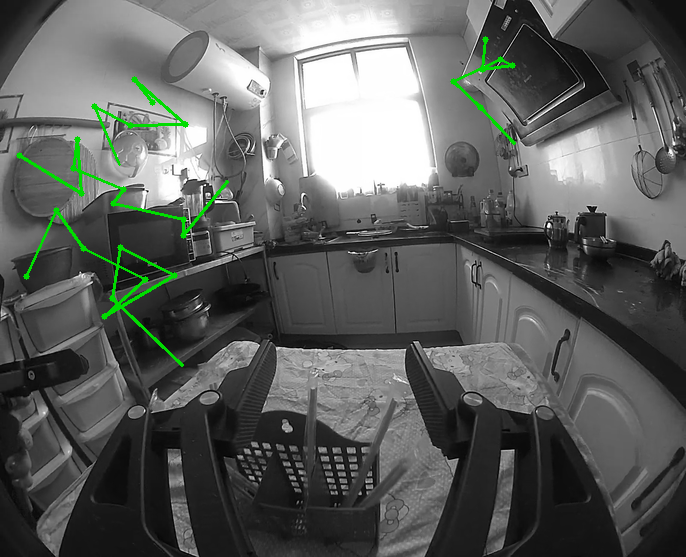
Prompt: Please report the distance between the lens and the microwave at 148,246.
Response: Approximately 2.7 feet.

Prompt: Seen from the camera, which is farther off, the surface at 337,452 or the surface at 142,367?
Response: The surface at 142,367.

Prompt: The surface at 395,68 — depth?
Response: Approximately 6.0 feet.

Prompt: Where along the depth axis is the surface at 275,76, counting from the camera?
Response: Approximately 6.5 feet.

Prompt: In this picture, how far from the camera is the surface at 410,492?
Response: Approximately 0.8 feet.

